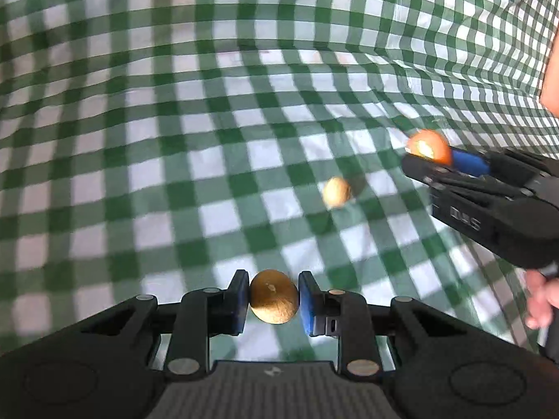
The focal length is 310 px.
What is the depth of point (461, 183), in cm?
15.5
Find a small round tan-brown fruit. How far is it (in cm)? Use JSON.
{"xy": [274, 302], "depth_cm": 12.8}
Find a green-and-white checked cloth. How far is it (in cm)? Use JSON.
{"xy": [161, 135], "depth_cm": 29.4}
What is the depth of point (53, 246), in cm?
21.1
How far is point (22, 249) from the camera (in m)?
0.200
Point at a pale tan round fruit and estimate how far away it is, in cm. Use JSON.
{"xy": [336, 191], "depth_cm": 28.1}
